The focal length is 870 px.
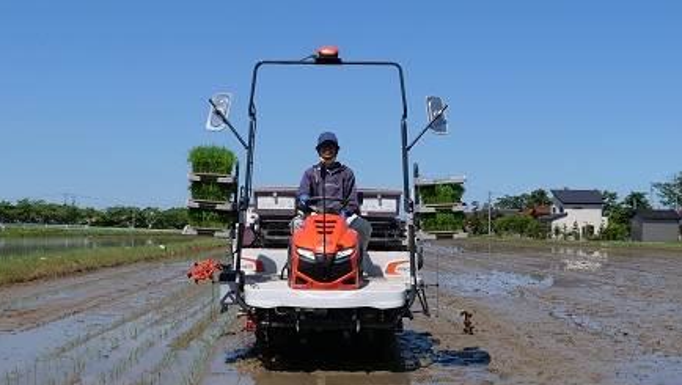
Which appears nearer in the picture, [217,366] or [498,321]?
[217,366]

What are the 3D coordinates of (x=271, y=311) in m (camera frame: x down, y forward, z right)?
(1.14, 8.27, -0.67)

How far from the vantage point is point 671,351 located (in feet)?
33.9

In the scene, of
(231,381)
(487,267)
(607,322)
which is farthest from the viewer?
(487,267)

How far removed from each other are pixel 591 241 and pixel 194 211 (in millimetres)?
73289

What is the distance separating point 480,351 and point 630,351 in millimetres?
1784

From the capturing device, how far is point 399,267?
9243 millimetres

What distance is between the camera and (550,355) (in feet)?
32.9

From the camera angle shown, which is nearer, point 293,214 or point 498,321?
point 293,214

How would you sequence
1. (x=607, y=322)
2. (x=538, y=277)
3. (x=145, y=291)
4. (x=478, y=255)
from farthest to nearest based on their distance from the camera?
(x=478, y=255) → (x=538, y=277) → (x=145, y=291) → (x=607, y=322)

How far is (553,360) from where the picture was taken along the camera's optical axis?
967cm

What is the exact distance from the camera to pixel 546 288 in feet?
68.1

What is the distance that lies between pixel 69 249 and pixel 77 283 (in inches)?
754

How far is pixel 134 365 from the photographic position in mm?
9126

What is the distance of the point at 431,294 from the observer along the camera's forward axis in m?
18.4

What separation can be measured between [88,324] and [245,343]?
312 centimetres

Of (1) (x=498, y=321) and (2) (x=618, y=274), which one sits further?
(2) (x=618, y=274)

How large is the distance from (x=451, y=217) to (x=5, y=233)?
71.5m

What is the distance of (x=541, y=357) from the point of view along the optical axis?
991 cm

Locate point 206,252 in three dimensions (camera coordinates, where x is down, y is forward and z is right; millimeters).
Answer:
(3066, 44224, -6891)

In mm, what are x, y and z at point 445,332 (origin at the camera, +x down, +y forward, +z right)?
(1990, 12322, 1481)

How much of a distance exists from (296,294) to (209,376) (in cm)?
132

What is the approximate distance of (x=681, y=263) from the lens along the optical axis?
34489mm
